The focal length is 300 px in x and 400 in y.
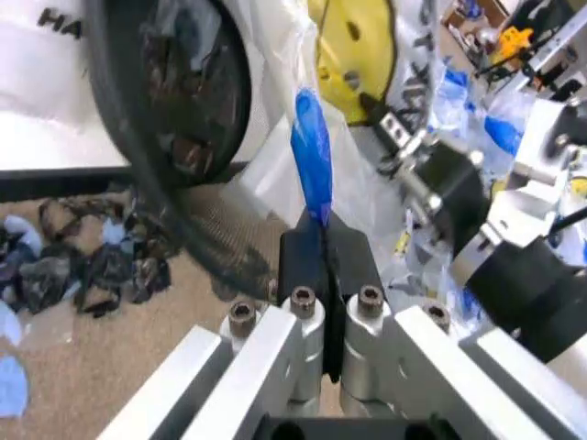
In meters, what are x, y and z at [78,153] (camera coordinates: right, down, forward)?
(-0.342, -0.084, 0.470)

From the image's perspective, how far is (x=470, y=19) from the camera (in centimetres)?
327.7

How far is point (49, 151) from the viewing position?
1.452 feet

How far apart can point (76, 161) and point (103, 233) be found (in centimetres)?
9.8

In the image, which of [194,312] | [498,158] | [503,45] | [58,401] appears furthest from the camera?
[503,45]

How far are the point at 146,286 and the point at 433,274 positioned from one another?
64.7cm

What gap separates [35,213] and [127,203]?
134 mm

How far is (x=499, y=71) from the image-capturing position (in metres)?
3.04

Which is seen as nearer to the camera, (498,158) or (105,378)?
(105,378)

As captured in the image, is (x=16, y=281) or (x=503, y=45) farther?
(x=503, y=45)

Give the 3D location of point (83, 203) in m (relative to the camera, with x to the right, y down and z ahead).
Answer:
(-0.365, -0.027, 0.514)

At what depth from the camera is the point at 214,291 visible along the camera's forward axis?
58.6 cm

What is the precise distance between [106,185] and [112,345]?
8.44 inches

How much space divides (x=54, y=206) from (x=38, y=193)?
0.03m

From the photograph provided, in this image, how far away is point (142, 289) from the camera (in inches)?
20.05

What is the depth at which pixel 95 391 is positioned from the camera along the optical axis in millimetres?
425

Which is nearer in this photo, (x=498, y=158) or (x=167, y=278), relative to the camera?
(x=167, y=278)

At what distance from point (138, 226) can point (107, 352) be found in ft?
0.56

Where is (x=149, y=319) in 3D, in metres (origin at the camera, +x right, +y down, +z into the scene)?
(-0.243, 0.123, 0.504)

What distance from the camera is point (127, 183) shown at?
0.55 m

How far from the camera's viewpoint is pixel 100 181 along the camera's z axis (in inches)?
20.58

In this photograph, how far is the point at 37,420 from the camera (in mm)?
382

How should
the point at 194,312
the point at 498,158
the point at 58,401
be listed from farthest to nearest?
the point at 498,158
the point at 194,312
the point at 58,401
